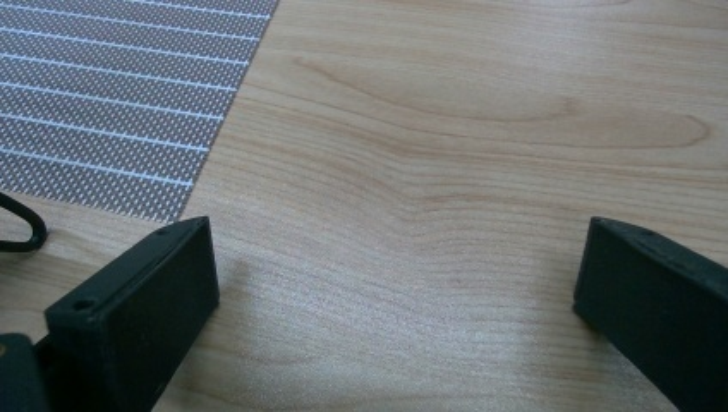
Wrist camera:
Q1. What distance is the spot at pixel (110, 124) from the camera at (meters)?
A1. The camera is 0.122m from the spot at pixel (110, 124).

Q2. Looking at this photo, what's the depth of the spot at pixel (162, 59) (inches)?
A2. It's about 5.3in away.

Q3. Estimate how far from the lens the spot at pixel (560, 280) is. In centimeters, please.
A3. Close to 10.0cm.

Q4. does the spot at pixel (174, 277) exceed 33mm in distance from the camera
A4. yes

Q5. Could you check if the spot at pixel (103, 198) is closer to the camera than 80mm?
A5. no

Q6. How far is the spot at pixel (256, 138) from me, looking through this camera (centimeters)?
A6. 12.0cm from the camera.

